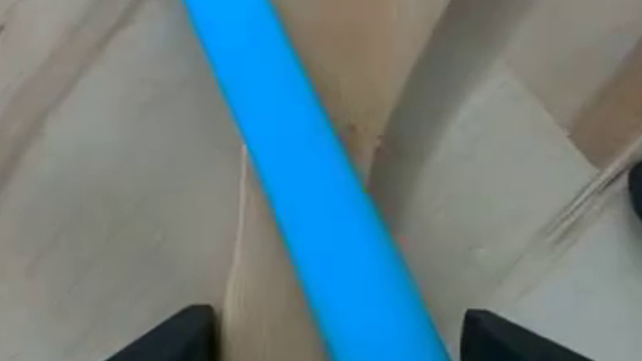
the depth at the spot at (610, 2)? 10.3 cm
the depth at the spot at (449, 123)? 10.4 cm
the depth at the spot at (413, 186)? 10.4 cm
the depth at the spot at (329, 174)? 9.2 cm
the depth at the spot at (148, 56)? 9.0 cm
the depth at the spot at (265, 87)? 9.1 cm
